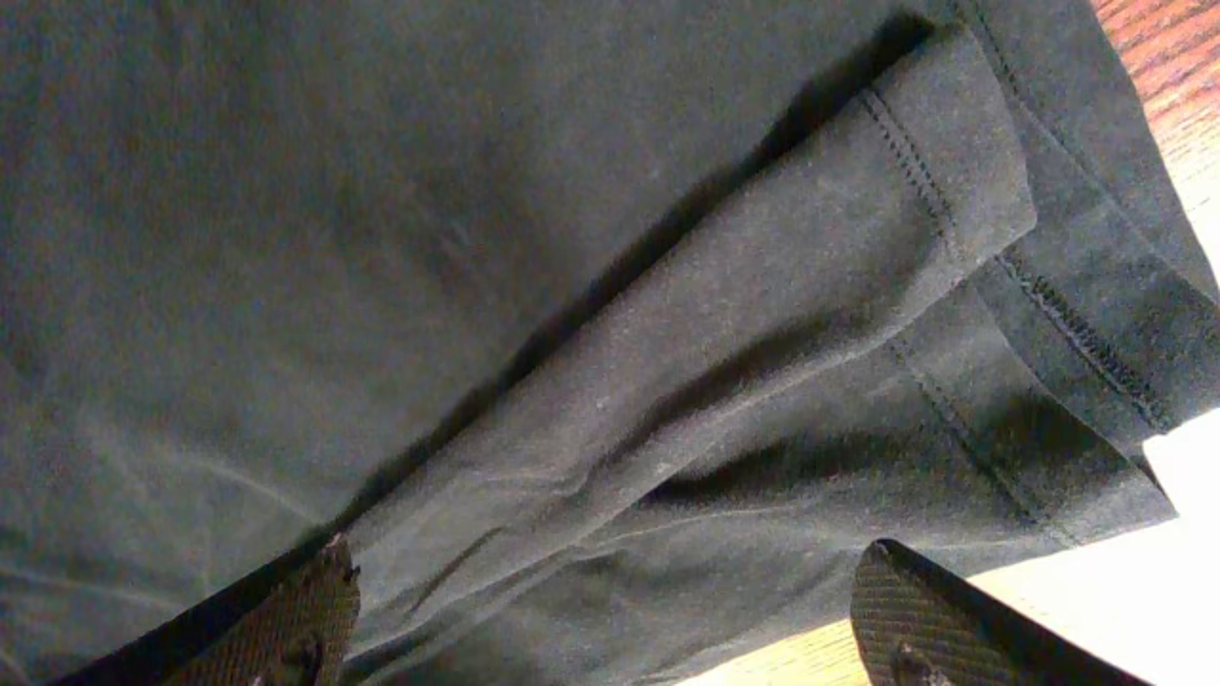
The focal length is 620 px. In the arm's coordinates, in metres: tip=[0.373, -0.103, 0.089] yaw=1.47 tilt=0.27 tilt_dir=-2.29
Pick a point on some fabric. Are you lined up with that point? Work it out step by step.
Fabric: pixel (620, 298)
Going straight down, the gripper lands at: (673, 379)
Error right in the image ≈ -0.016 m
Error up in the image ≈ 0.022 m
Image right, in the arm's axes = (cos(yaw), sin(yaw)) = (cos(1.47), sin(1.47)) = (0.101, 0.995)
Image up, in the arm's axes = (-sin(yaw), cos(yaw)) = (-0.995, 0.101)
Move = error right · image right + error up · image up = -0.016 · (0.101, 0.995) + 0.022 · (-0.995, 0.101) = (-0.024, -0.014) m
New position = tip + move = (0.373, -0.103) + (-0.024, -0.014) = (0.349, -0.117) m
Length of the move = √((-0.024)² + (-0.014)²) = 0.028 m
Lined up (within 0.02 m)? 0.028 ≥ 0.02, so no
